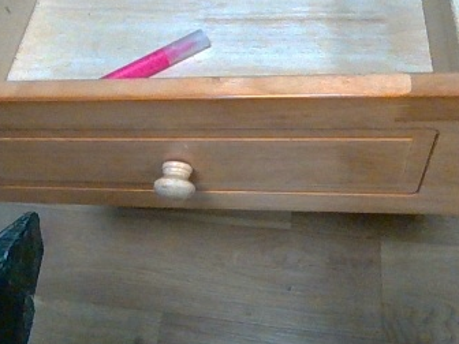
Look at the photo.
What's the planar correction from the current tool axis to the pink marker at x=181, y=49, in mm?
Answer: 32mm to the left; 102mm down
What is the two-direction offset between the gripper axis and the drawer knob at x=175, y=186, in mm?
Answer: 29mm to the left; 131mm down
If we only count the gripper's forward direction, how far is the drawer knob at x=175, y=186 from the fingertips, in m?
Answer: 0.175m
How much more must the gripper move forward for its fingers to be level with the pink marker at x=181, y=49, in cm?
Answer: 30.4cm
